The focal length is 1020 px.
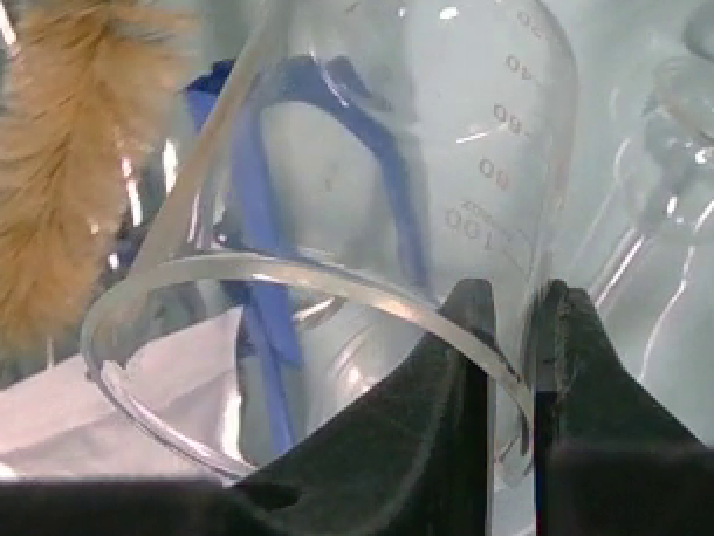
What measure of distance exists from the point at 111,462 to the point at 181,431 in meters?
0.019

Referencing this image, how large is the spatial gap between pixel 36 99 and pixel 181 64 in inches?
0.97

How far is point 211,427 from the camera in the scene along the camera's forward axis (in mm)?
221

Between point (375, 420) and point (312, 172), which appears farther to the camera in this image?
point (312, 172)

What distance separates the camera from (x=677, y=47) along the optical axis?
200 millimetres

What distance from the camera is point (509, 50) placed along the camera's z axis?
0.196 metres

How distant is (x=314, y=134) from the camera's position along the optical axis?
0.192m

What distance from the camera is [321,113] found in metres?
0.192

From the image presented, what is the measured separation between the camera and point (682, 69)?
0.202 metres

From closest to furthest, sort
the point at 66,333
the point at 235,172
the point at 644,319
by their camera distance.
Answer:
the point at 235,172
the point at 66,333
the point at 644,319

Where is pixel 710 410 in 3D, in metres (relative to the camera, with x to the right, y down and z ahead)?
(0.087, 0.036, 0.242)

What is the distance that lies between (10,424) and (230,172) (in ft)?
0.231

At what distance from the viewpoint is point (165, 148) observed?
19.1cm

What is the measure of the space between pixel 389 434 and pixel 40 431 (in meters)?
0.146

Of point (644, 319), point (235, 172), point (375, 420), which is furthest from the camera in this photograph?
point (644, 319)

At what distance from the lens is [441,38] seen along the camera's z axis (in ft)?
0.636

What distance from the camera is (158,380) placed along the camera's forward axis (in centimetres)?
22.2

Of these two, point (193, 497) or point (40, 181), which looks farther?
point (40, 181)

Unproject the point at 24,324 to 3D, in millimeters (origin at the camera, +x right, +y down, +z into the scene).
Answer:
(-61, 10, 209)

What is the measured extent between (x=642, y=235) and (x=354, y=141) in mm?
77

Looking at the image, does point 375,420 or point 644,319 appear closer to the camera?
point 375,420

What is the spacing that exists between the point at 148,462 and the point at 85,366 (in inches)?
1.15

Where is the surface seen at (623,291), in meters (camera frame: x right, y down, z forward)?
(0.064, 0.006, 0.237)
